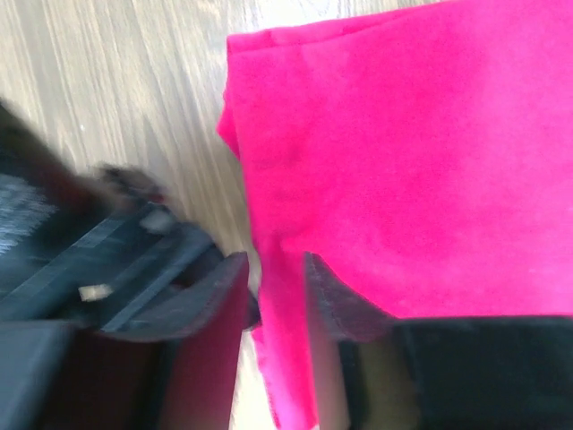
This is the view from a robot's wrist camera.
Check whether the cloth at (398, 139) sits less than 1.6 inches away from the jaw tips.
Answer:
no
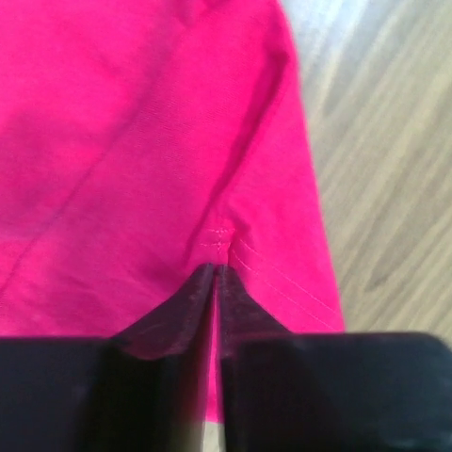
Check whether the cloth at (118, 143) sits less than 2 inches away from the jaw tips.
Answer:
no
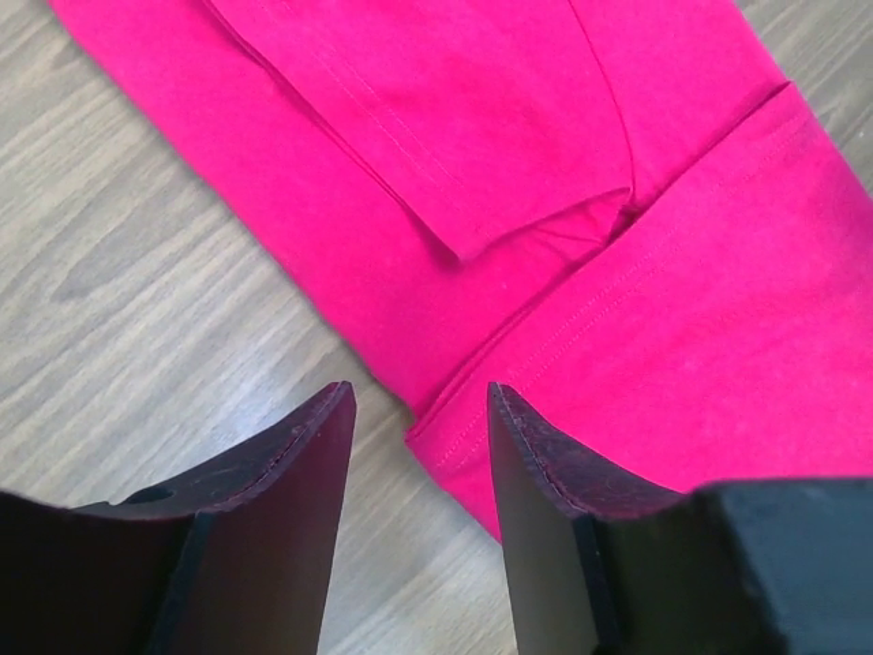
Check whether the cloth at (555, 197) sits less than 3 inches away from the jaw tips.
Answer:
no
